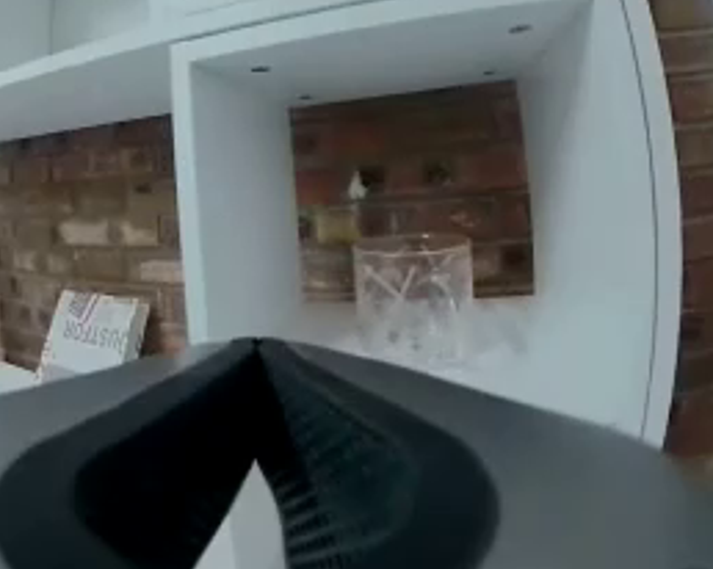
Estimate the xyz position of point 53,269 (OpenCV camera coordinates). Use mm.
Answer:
(-561, 6, 675)

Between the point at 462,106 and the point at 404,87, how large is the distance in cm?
13.2

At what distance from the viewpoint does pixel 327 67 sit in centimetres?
29.1

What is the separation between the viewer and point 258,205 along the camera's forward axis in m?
0.361

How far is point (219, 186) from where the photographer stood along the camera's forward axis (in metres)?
0.285

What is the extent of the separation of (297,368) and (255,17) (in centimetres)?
21.9

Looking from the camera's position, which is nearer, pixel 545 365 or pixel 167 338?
pixel 545 365

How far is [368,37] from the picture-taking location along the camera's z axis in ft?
0.762

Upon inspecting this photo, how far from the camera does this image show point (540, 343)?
362 millimetres

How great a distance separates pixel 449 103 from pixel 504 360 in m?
0.325

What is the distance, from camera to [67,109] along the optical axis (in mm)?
384

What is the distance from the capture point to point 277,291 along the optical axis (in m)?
0.420

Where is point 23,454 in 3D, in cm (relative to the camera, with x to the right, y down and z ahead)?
(-4.3, 2.7, 4.8)

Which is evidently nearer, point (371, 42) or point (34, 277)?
point (371, 42)

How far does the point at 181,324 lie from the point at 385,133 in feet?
1.417

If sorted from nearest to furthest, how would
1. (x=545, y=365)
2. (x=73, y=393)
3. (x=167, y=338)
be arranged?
(x=73, y=393) < (x=545, y=365) < (x=167, y=338)

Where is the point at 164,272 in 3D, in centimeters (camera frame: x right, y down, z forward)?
(-30.1, -0.7, 63.1)

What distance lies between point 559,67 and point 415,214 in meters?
0.288

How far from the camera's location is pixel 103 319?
613mm

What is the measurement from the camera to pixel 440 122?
51.2 centimetres

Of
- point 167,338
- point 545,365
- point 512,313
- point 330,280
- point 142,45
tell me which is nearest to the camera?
point 142,45

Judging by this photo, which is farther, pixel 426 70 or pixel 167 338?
pixel 167 338

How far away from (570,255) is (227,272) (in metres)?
0.274
